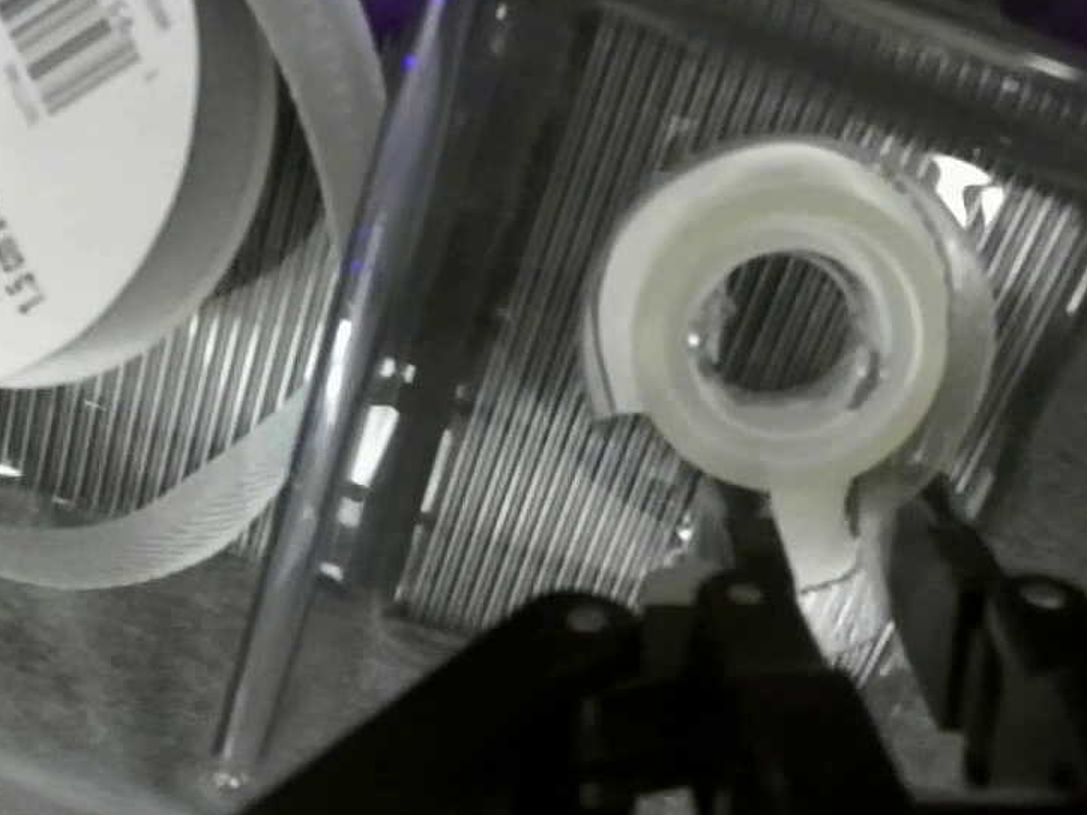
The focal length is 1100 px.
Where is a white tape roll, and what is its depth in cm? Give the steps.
Pixel: (782, 197)
Edges: (640, 202), (911, 439)
Span in the image = √((911 − 640)² + (439 − 202)²) = 360 px
True span ≈ 5.3 cm
Distance = focal length × true span ÷ span in the image = 1100 × 5.3 ÷ 360 = 16.2 cm
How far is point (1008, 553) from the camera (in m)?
0.191
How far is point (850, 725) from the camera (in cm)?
9.6
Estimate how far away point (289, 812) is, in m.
0.090
